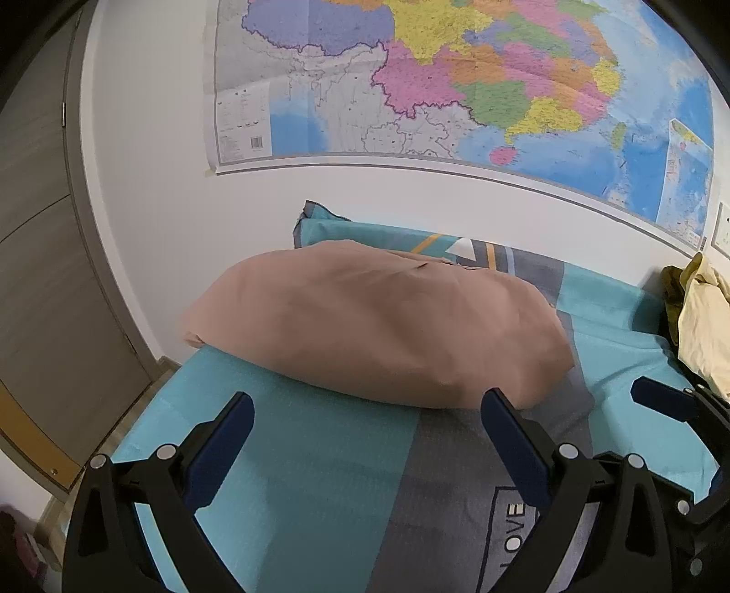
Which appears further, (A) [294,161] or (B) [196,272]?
(B) [196,272]

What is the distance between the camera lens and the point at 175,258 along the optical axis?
659mm

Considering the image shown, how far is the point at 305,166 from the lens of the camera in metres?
0.40

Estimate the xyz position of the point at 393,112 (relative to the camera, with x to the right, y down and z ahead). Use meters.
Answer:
(0.039, -0.272, 0.305)

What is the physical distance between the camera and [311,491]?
0.517ft

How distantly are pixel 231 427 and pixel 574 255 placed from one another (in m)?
0.45

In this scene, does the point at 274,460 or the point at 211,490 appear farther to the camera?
the point at 274,460

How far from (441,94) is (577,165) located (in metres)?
0.20

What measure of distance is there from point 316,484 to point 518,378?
161mm

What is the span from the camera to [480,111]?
26.6cm

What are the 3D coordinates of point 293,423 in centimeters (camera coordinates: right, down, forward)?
(-5.5, 8.3, 19.9)

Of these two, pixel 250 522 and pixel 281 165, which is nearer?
pixel 250 522

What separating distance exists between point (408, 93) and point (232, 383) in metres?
0.40

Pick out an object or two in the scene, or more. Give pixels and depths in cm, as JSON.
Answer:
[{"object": "bedsheet", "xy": [320, 479], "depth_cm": 16.4}, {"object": "folded tan garment", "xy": [379, 329], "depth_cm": 22.8}, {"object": "bed", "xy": [297, 479], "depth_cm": 16.3}]

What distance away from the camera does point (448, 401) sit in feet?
0.62

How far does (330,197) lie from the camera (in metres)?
0.41

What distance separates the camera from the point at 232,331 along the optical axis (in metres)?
0.25

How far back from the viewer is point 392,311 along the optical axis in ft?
0.80
